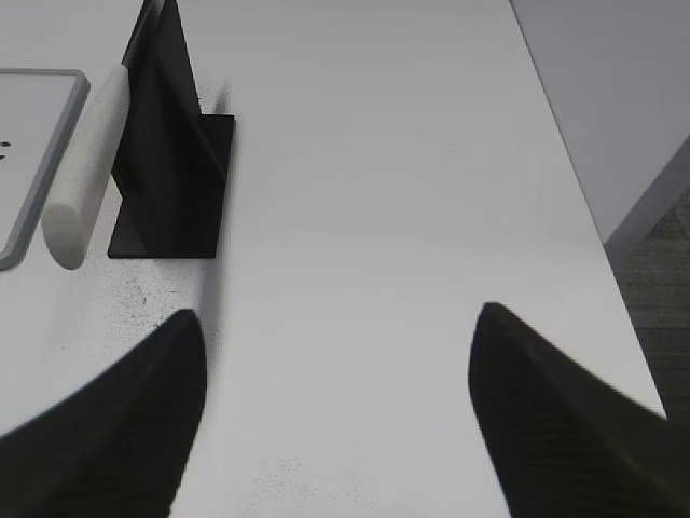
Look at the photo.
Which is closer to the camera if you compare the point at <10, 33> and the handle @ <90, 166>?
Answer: Of the point at <10, 33> and the handle @ <90, 166>, the shallower in depth is the handle @ <90, 166>.
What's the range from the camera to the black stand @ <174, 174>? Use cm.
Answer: Relative to the camera, the black stand @ <174, 174> sits at a depth of 39.1cm.
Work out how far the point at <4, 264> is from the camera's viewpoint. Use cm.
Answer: In this image, the depth of the point at <4, 264> is roughly 38.2cm.
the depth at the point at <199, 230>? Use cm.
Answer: The camera is separated from the point at <199, 230> by 40.9cm.
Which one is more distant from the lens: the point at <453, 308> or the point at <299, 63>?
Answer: In this photo, of the point at <453, 308> and the point at <299, 63>, the more distant one is the point at <299, 63>.
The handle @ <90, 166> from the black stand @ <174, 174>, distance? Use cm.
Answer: A straight line from the handle @ <90, 166> to the black stand @ <174, 174> would be 13.8cm long.
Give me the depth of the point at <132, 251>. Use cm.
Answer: The distance between the camera and the point at <132, 251> comes out to 39.3cm.
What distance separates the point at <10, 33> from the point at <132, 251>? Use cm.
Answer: From the point at <10, 33> to the point at <132, 251> it is 31.6cm.
